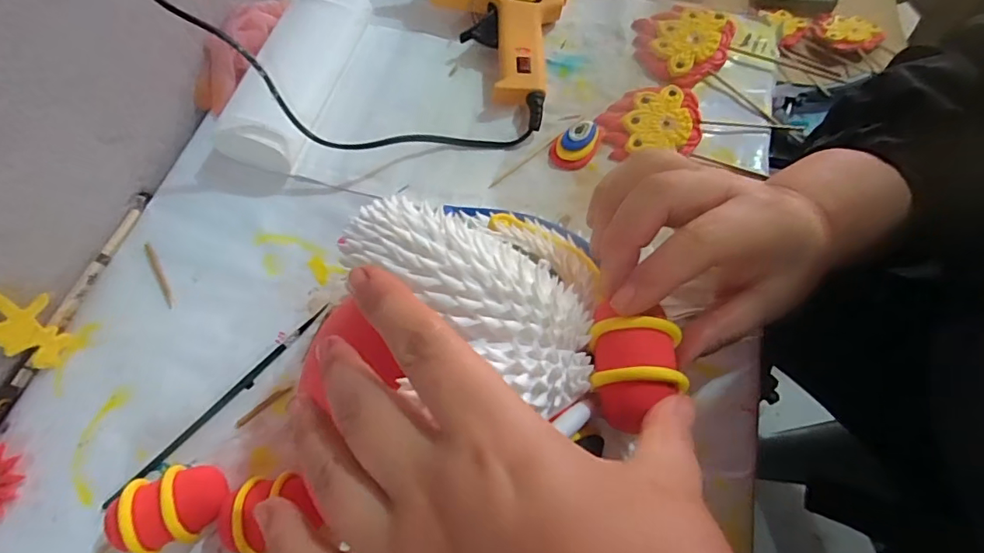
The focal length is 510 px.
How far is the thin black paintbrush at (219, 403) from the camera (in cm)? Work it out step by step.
Edges: (105, 509), (323, 311)
Physical span parallel to the image plane ≈ 17.8 cm
Apparent span = √((323 − 105)² + (509 − 311)²) = 294 px
Distance = focal length × physical span ÷ apparent span = 510 × 17.8 ÷ 294 = 30.9 cm
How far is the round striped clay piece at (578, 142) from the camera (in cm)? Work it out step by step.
Edges: (549, 147), (598, 147)
Physical span parallel to the image plane ≈ 3.5 cm
Apparent span = 598 − 549 = 49 px
Distance = focal length × physical span ÷ apparent span = 510 × 3.5 ÷ 49 = 36.4 cm
